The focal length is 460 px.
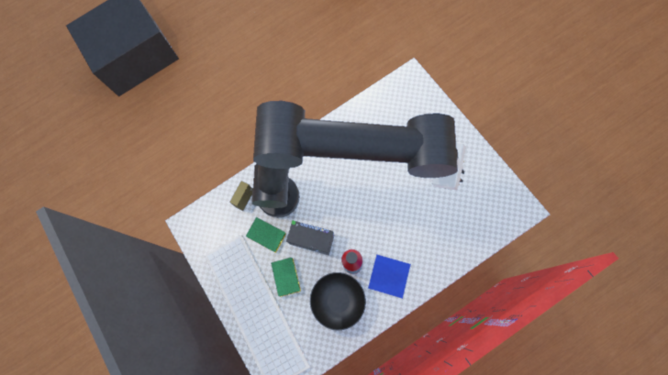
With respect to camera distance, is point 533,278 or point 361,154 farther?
point 533,278

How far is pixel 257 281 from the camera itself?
4.500ft

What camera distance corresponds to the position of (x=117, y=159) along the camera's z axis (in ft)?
8.04

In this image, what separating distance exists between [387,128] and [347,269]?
469mm

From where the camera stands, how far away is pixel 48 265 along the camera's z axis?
2320 mm

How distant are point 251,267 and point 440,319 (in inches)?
44.05

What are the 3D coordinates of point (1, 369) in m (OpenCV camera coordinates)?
(-1.615, 0.888, 2.198)

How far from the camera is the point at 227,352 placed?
162.1cm

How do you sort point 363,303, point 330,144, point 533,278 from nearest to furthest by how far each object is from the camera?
point 330,144, point 363,303, point 533,278

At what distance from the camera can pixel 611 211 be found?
2239mm

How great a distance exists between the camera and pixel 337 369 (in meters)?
2.12

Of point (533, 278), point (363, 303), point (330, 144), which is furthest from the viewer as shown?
point (533, 278)

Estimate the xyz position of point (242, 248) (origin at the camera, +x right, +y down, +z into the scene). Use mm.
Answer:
(-277, 183, 1400)

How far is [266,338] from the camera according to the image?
132.9cm

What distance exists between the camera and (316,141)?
91.1 centimetres

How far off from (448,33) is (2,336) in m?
2.77

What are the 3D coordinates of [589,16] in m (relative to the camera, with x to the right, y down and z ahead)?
(1.346, -0.902, 2.506)

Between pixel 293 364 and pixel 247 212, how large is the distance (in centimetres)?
46.5

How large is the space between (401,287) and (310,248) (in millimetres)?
285

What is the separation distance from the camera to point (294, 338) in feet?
4.36

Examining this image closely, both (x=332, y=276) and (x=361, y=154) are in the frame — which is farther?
(x=332, y=276)

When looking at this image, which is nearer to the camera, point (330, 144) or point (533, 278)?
point (330, 144)

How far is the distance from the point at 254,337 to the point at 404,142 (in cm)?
74.9
